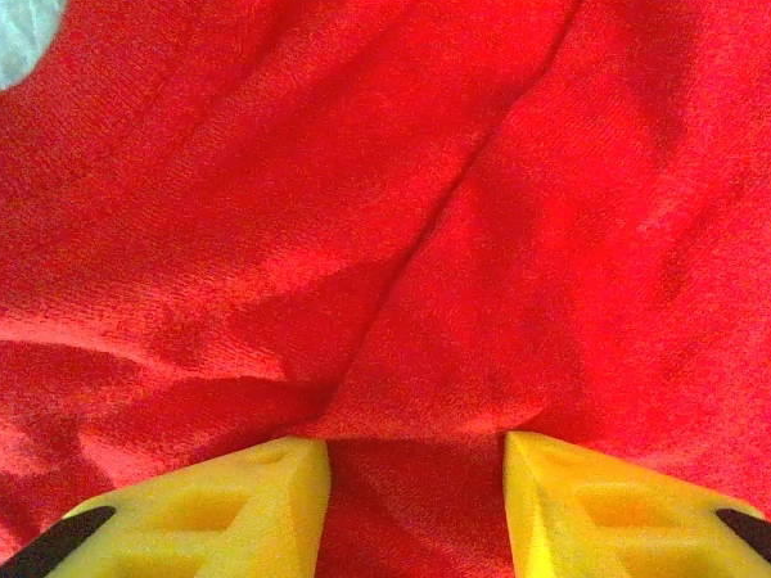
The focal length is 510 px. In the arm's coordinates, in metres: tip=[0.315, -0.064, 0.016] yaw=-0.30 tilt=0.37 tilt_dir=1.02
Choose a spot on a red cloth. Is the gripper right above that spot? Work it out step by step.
Red cloth: at (404, 212)
Going straight down, the gripper lands at: (413, 460)
Error right in the picture ≈ -0.002 m
Error up in the picture ≈ 0.046 m
Picture right, in the arm's axes = (cos(yaw), sin(yaw)) = (cos(-0.30), sin(-0.30)) = (0.955, -0.296)
Picture up, in the arm's axes = (-sin(yaw), cos(yaw)) = (0.296, 0.955)
Move = error right × picture right + error up × picture up = -0.002 × (0.955, -0.296) + 0.046 × (0.296, 0.955) = (0.012, 0.045) m
Target = tip + move = (0.315, -0.064) + (0.012, 0.045) = (0.327, -0.019) m
Length of the move = √(0.012² + 0.045²) = 0.047 m
Lined up (within 0.02 m)? 0.047 ≥ 0.02, so no
